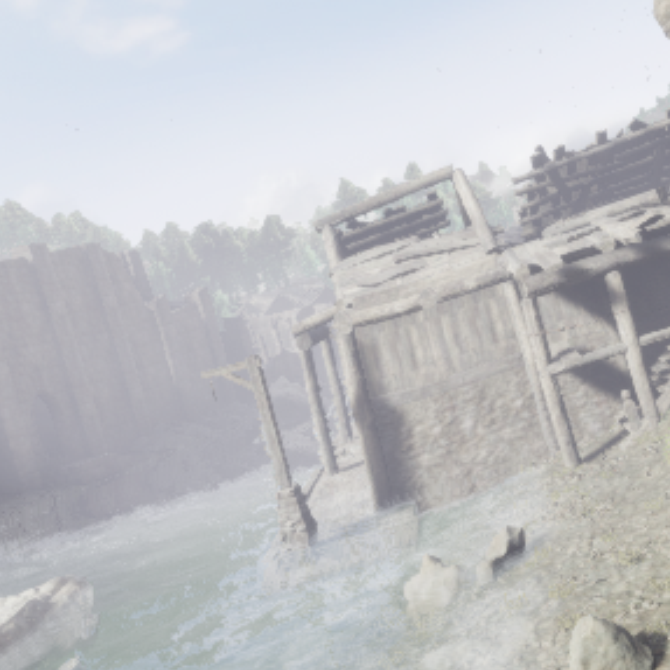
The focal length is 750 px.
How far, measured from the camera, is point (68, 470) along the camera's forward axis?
4242 centimetres

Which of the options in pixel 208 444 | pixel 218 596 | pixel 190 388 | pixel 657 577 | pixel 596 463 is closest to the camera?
pixel 657 577

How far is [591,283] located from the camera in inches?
795

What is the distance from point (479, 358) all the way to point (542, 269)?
3.76 m

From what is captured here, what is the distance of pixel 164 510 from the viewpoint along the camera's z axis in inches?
1356

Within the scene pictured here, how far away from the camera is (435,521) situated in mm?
19728

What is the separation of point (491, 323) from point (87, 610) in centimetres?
1267

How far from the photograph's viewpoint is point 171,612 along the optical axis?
20551 millimetres

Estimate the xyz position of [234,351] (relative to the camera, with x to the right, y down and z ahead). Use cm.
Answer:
(-752, 138, 6363)

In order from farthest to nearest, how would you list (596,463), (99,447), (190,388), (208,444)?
(190,388) → (208,444) → (99,447) → (596,463)

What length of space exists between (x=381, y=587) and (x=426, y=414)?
608cm

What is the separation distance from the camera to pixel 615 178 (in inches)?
1034

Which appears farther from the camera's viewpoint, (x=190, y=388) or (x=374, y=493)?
(x=190, y=388)

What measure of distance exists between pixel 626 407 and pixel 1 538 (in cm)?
2728

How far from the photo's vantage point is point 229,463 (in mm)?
43198

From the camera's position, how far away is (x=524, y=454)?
20.9 meters

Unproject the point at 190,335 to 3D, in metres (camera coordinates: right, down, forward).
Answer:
(-9.83, 0.05, 57.12)

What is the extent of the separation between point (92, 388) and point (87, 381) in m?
0.89

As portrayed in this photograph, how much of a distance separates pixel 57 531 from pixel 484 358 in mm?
22258

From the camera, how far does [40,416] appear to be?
5300 centimetres

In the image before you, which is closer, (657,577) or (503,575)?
(657,577)

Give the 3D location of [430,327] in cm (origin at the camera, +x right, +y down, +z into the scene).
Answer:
(285, -18, 2108)

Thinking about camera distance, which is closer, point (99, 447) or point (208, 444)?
point (99, 447)
